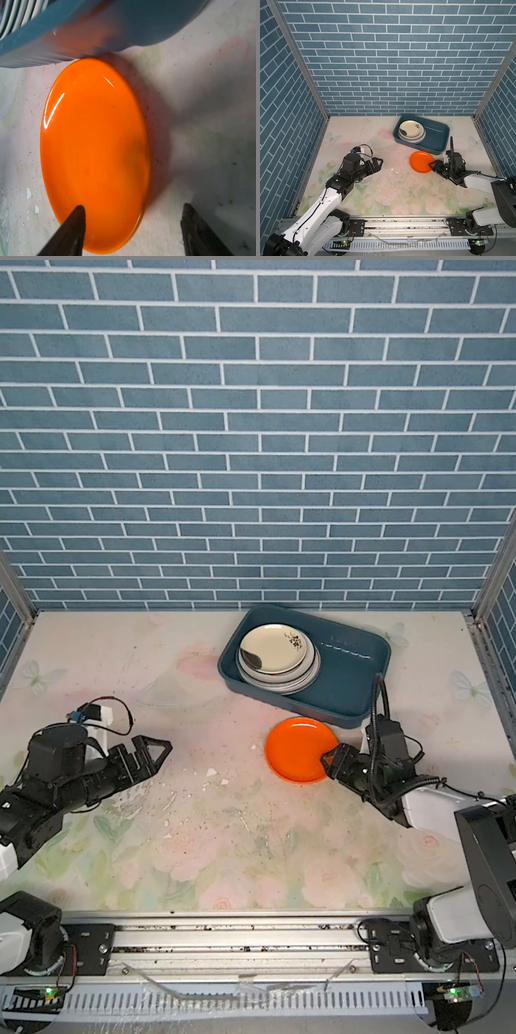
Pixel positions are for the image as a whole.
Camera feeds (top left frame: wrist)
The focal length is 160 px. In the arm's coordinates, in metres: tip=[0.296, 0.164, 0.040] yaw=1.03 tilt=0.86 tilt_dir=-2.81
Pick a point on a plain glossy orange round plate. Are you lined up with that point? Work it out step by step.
Plain glossy orange round plate: at (95, 144)
Going straight down, the gripper lands at: (143, 204)
Error right in the image ≈ -0.052 m
Error up in the image ≈ 0.033 m
Image right, in the arm's axes = (cos(yaw), sin(yaw)) = (cos(1.03), sin(1.03)) = (0.515, 0.857)
Image up, in the arm's axes = (-sin(yaw), cos(yaw)) = (-0.857, 0.515)
Move = error right × image right + error up × image up = -0.052 × (0.515, 0.857) + 0.033 × (-0.857, 0.515) = (-0.055, -0.028) m
Goal = tip + move = (0.296, 0.164) + (-0.055, -0.028) = (0.241, 0.136) m
Distance to move = √((-0.055)² + (-0.028)²) = 0.062 m
Lined up (within 0.02 m)? 0.062 ≥ 0.02, so no
